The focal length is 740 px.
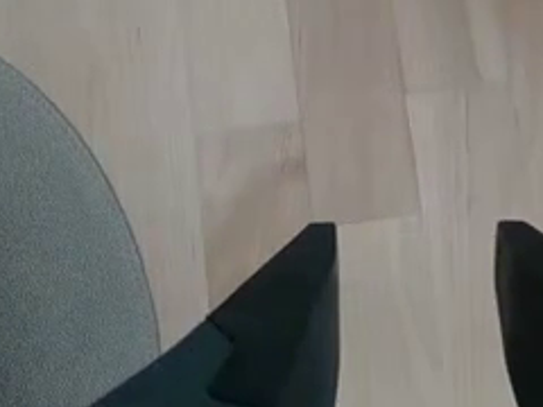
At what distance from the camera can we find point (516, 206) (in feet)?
1.006

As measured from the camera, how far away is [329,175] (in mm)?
319

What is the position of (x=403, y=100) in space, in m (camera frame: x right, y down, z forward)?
(0.059, -0.046, 0.318)

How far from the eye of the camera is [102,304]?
0.323 meters

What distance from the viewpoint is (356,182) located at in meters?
0.317

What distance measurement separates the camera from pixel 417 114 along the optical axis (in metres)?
0.317

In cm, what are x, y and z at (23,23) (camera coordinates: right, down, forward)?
(-11.4, -8.4, 34.5)

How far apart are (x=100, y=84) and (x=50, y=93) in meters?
0.023

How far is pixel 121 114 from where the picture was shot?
0.334 m

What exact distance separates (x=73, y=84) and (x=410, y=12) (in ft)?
0.513

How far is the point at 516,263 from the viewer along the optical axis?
93 millimetres

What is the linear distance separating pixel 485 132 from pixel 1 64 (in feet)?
0.726

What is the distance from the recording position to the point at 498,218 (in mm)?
307

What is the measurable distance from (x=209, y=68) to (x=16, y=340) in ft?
0.465

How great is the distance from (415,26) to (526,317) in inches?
9.97

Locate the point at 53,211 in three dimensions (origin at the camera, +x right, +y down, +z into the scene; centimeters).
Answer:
(-9.4, 0.3, 33.1)

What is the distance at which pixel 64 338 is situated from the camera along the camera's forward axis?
323 millimetres

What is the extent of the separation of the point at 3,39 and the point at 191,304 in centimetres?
15.1
